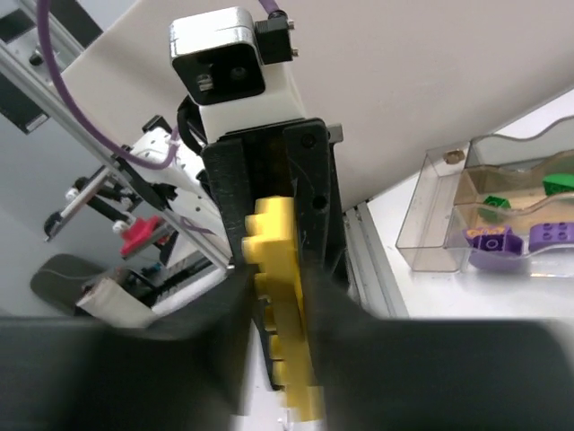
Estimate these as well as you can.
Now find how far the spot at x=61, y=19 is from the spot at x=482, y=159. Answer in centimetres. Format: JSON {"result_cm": 94}
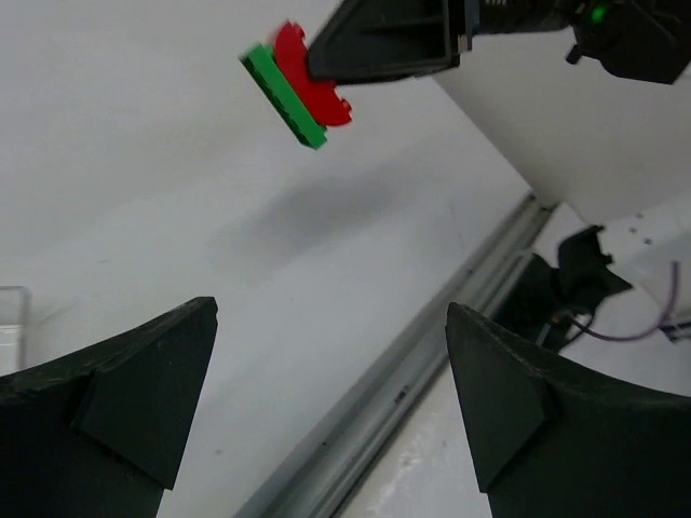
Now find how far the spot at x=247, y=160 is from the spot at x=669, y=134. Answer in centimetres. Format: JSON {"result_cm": 64}
